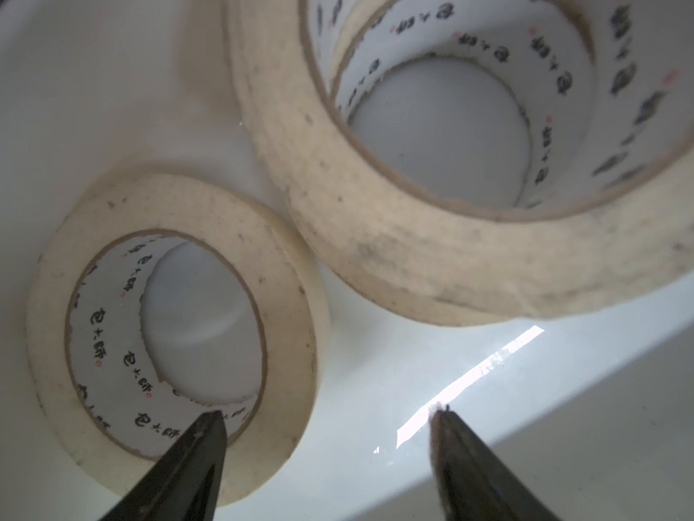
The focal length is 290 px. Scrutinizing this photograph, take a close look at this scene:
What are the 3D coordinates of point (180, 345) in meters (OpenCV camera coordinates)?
(-0.083, 0.040, 0.139)

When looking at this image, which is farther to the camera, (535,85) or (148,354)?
(148,354)

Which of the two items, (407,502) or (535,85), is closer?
(535,85)

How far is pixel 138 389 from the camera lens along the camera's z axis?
0.124m

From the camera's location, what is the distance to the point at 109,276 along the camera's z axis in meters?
0.112

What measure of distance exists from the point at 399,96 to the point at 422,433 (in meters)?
0.141

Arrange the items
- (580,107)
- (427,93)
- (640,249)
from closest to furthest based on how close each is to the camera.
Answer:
(640,249)
(580,107)
(427,93)

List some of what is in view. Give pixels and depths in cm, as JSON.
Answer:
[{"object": "single roll", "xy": [62, 316], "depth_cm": 10.2}]

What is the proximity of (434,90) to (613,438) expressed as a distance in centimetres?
15.7

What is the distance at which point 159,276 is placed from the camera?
137 millimetres

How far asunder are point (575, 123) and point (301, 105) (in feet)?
0.287

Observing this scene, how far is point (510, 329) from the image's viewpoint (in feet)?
0.434

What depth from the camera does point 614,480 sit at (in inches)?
5.15

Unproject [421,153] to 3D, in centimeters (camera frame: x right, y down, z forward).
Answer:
(3.1, -4.2, 12.5)

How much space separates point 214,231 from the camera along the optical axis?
9.4 cm

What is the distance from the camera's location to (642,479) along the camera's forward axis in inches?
5.10

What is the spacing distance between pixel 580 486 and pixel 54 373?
0.218m

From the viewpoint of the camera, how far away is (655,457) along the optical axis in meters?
0.129
